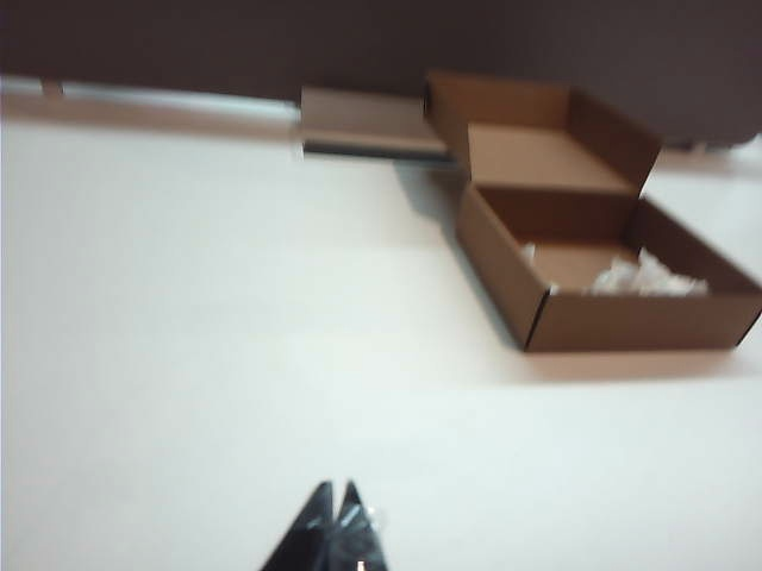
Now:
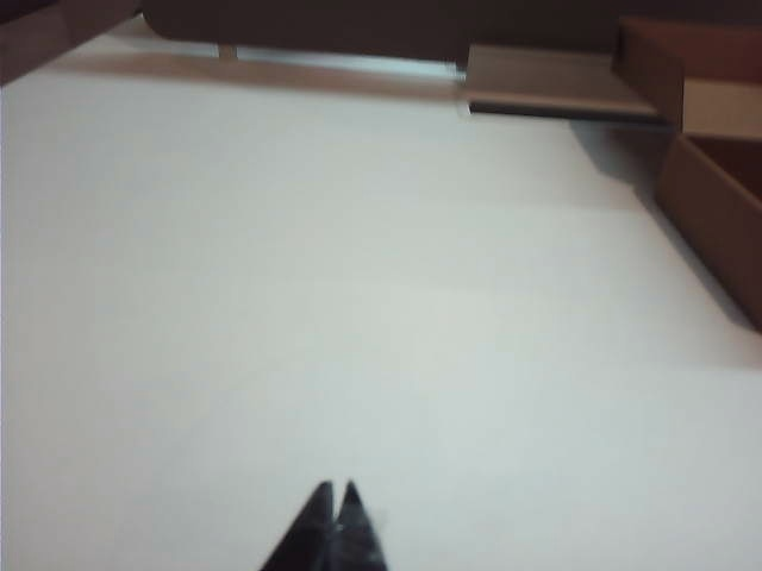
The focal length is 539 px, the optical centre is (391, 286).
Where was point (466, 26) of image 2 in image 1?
[297, 71]
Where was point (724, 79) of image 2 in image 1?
[517, 125]
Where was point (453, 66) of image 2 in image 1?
[290, 104]
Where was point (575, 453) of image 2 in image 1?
[365, 473]
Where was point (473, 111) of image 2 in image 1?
[306, 151]
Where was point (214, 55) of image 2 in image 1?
[38, 92]
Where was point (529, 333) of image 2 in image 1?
[338, 370]
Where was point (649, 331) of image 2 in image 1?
[438, 358]
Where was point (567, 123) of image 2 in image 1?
[391, 163]
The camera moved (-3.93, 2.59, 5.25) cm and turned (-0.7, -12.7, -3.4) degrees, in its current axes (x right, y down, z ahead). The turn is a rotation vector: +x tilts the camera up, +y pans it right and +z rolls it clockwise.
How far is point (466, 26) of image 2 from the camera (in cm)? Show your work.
In image 1: (297, 71)
Lens distortion: small
Without the rotation = (297, 71) rotated by (0.7, 12.7, 3.4) degrees = (430, 64)
Disparity in y = 64 - 26 = 38 px
Pixels from centre = 64 - 286 = -222 px
Depth = (focal length · move down - pixels from centre · move ahead) / disparity = (539 · 2.59 - (-222) · 5.25) / 38 = (1396.01 - (-1165.5)) / 38 = 2561.51 / 38 = 67.4 cm
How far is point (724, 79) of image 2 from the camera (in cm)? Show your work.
In image 1: (517, 125)
Lens distortion: small
Without the rotation = (517, 125) rotated by (0.7, 12.7, 3.4) degrees = (664, 116)
Disparity in x = 664 - 724 = -60 px
Pixels from centre = 664 - 391 = 273 px
Depth = (focal length · move right - pixels from centre · move ahead) / disparity = (539 · (-3.93) - 273 · 5.25) / (-60) = (-2118.27 - 1433.25) / (-60) = -3551.52 / (-60) = 59.2 cm
